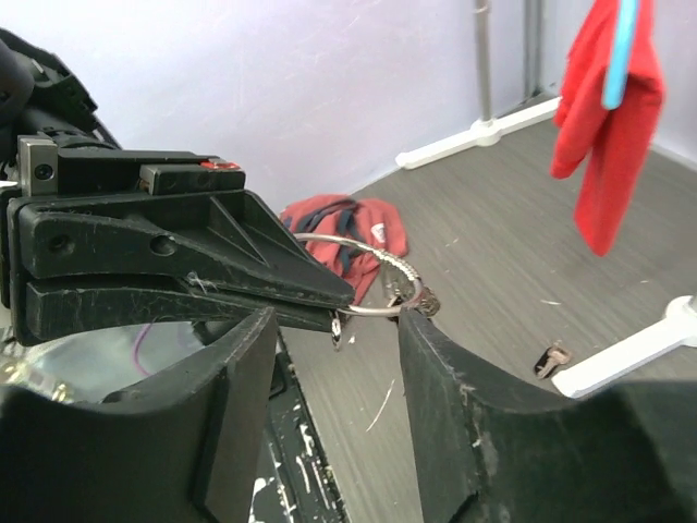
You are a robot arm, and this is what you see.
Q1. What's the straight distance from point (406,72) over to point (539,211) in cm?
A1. Just about 37.2 centimetres.

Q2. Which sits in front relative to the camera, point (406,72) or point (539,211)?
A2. Going with point (539,211).

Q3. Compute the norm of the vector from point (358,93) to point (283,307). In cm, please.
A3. Roughly 73.7 centimetres.

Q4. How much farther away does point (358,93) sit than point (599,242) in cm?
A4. Estimated 34.4 centimetres.

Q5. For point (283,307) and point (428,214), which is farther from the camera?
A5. My answer is point (428,214).

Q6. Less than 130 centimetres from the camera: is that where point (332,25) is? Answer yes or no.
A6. yes

